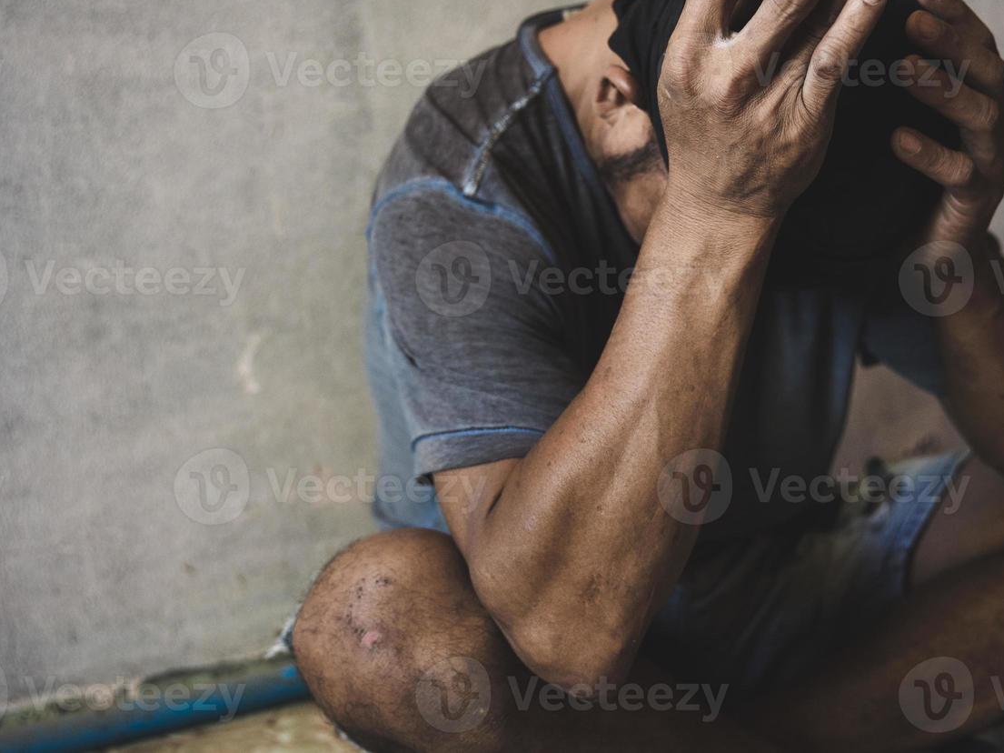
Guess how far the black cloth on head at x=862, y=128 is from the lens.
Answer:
about 30.2 inches
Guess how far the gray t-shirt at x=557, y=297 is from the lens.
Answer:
about 32.8 inches
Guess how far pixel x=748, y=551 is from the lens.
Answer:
about 38.4 inches
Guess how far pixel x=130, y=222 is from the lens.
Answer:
about 43.3 inches
